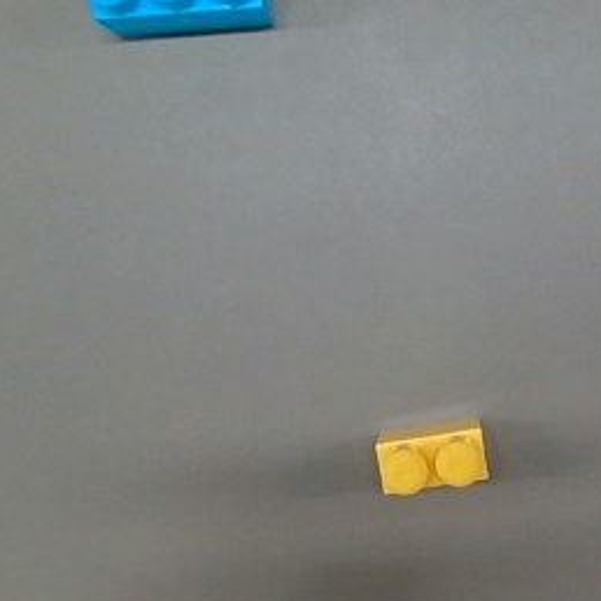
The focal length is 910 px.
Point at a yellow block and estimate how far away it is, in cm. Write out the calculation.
Position in the image: (436, 455)
Endpoints: (380, 466), (484, 450)
Span in pixels = √((484 - 380)² + (466 - 450)²) = 105 px
Physical span ≈ 6.0 cm
Depth = focal length · physical span / span in pixels = 910 · 6.0 / 105 = 52.0 cm
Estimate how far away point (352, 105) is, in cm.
53.4
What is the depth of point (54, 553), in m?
0.575
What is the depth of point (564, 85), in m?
0.531
